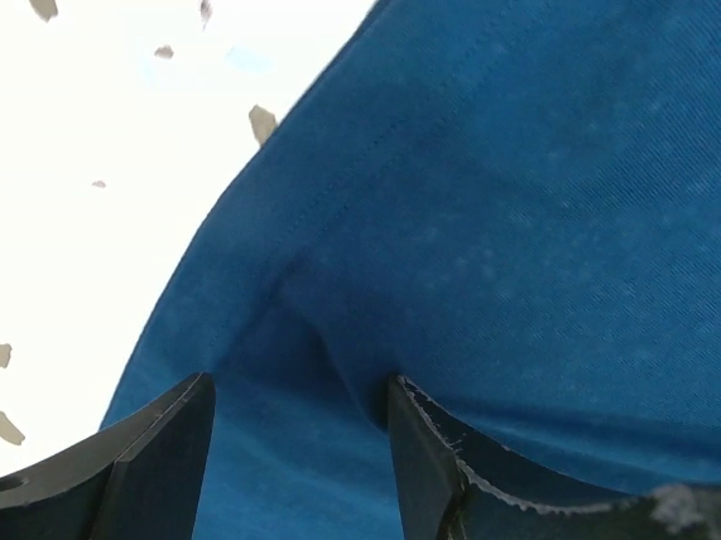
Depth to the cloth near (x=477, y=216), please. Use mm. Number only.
126
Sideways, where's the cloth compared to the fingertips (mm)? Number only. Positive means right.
+48
